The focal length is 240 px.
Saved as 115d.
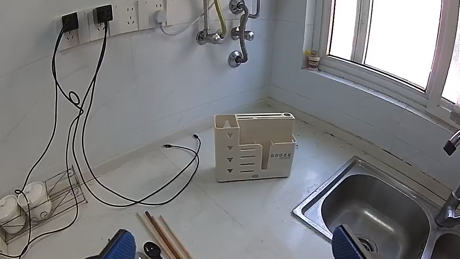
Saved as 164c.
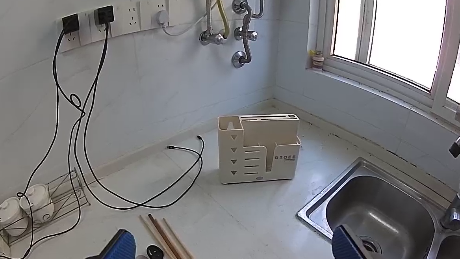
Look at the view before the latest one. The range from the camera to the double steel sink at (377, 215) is 72.2 cm.
